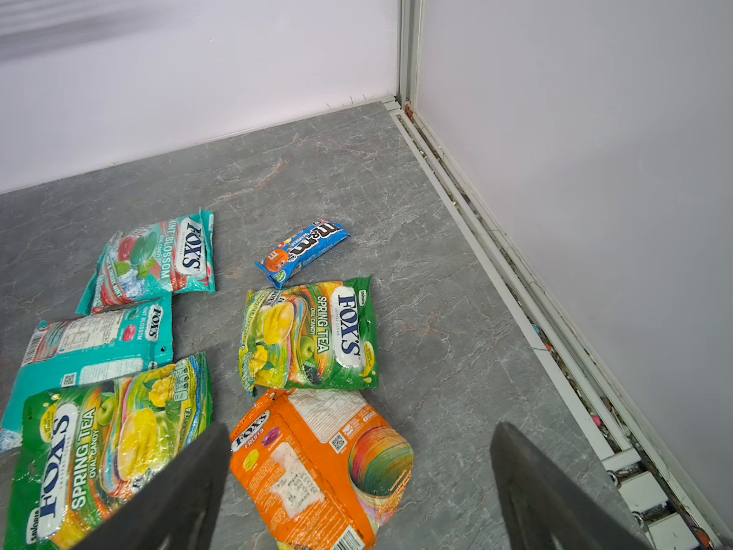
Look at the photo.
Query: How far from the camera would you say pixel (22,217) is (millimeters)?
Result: 487 mm
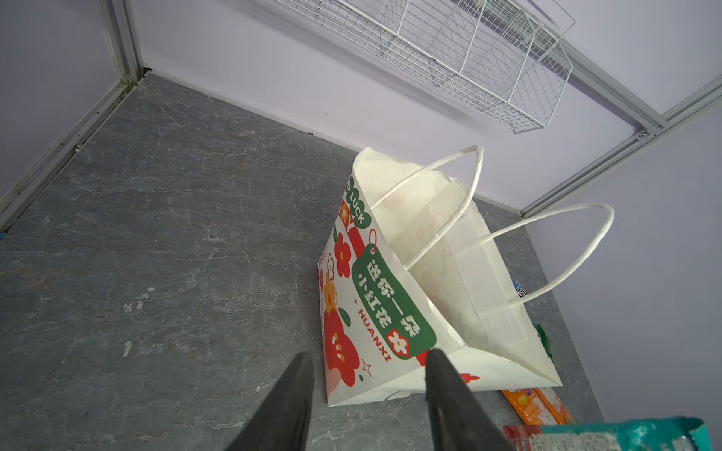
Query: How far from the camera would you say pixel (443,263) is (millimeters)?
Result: 326 mm
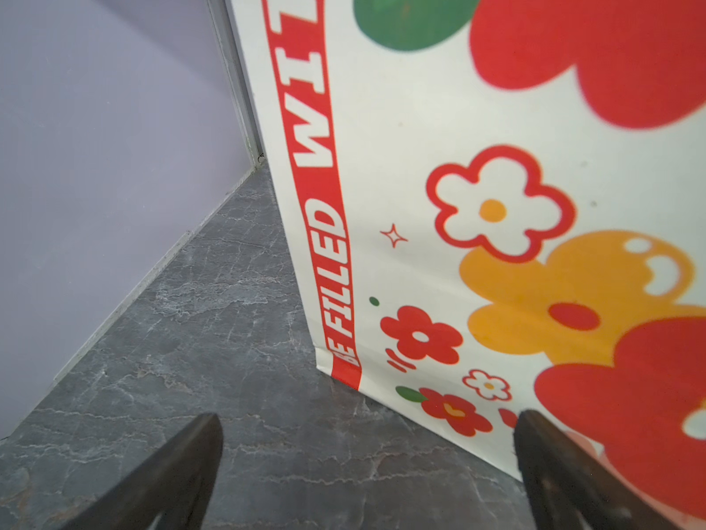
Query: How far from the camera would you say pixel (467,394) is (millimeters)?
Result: 132 mm
